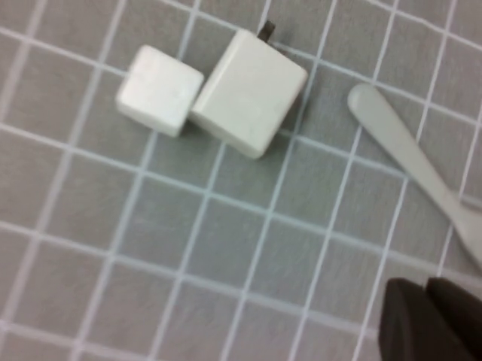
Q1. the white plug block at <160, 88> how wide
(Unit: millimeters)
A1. About 35 mm.

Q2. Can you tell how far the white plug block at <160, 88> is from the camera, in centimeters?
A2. About 23.6 cm.

